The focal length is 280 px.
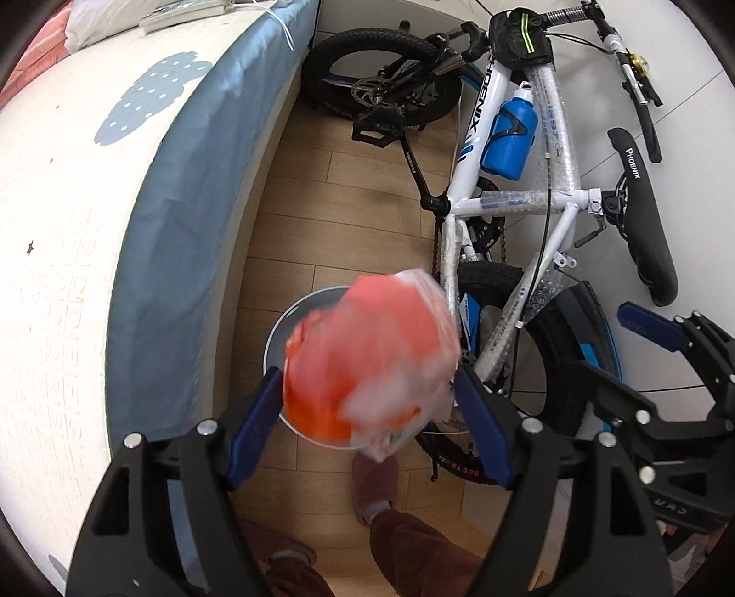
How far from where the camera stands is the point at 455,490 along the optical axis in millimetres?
616

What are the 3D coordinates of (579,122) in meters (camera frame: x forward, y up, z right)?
(0.359, 0.351, 0.419)

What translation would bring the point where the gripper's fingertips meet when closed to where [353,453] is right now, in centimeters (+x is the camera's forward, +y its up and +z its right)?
(45.3, -32.4, -3.6)

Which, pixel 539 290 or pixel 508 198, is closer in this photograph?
pixel 539 290

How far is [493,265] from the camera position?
42.3 cm

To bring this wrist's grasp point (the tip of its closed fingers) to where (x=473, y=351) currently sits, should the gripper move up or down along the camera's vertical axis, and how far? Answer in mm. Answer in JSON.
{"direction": "down", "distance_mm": 56}

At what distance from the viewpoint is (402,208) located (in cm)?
76.1

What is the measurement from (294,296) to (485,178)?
18.98 inches

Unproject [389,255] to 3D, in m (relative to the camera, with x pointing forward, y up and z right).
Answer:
(0.716, 0.111, 0.052)

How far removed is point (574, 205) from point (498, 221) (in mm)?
172

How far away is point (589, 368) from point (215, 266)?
1.137ft

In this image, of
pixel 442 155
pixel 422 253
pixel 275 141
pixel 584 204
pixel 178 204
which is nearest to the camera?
pixel 178 204

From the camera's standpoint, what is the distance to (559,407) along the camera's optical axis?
0.322 m

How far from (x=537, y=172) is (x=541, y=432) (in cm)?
41.3

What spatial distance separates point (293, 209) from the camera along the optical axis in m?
0.679

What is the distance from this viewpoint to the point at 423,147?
33.15 inches

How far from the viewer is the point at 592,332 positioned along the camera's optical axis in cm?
26.8

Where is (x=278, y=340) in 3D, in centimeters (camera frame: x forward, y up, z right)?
(34.8, -5.4, -11.7)

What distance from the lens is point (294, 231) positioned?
2.186 ft

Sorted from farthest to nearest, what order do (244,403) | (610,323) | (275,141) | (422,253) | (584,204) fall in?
(422,253) → (275,141) → (610,323) → (584,204) → (244,403)

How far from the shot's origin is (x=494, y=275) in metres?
0.416

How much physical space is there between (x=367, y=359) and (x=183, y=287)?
0.682 feet

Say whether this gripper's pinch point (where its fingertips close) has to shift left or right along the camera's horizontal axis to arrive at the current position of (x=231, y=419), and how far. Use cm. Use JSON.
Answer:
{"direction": "left", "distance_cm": 4.4}

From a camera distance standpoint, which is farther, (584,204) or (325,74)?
(325,74)

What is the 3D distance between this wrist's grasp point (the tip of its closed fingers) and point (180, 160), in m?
0.215

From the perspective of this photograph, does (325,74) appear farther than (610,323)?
Yes

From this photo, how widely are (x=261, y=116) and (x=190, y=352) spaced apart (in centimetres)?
33.0
